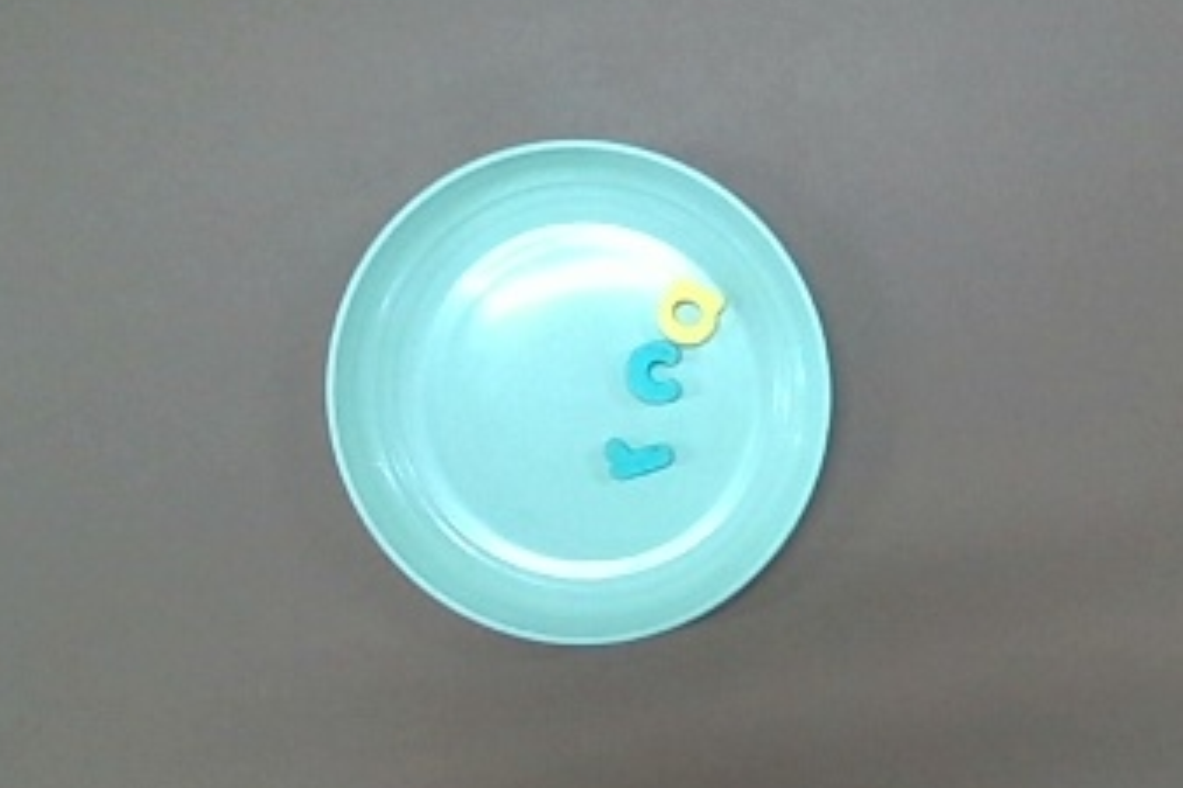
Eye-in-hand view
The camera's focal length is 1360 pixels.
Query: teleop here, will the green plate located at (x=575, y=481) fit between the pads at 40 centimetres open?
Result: yes
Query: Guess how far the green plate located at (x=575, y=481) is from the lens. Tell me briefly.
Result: Approximately 55.5 centimetres.
